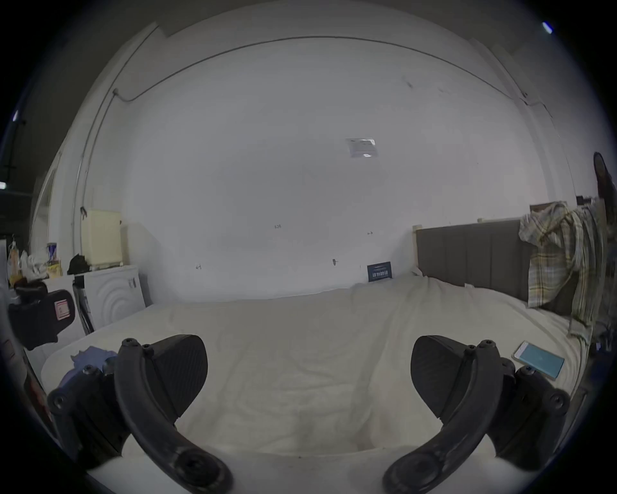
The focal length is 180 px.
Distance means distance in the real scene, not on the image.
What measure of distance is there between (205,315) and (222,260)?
0.446 meters

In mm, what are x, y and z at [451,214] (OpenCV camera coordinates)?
(1170, -265, 1188)

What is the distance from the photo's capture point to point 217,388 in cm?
32.4

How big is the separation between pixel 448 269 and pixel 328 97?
1508mm

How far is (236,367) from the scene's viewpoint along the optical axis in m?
0.416

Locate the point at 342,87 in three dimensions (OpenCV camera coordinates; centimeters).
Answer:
(29.6, -138.0, 116.2)

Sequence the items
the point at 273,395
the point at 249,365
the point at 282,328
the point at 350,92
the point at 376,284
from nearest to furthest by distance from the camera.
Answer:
the point at 273,395
the point at 249,365
the point at 282,328
the point at 376,284
the point at 350,92

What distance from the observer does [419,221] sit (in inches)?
46.85

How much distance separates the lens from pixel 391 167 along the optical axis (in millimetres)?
1183

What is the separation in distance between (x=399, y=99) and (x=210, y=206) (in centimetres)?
185.5

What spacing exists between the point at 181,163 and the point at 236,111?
63.1 cm

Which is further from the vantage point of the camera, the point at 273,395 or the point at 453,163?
the point at 453,163

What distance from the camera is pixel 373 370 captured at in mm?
355

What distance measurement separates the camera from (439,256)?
0.845 metres

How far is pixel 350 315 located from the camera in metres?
0.688

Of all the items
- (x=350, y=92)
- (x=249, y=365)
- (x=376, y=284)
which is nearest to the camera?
(x=249, y=365)

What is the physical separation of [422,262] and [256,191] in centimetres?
120.6

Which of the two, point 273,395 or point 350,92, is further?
point 350,92

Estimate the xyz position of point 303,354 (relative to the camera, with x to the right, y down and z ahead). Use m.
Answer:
(-0.014, 0.313, 0.475)

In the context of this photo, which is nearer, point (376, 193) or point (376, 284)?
point (376, 284)

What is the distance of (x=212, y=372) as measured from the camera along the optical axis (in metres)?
0.386

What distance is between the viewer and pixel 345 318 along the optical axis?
676 mm

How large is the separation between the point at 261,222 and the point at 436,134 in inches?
66.93
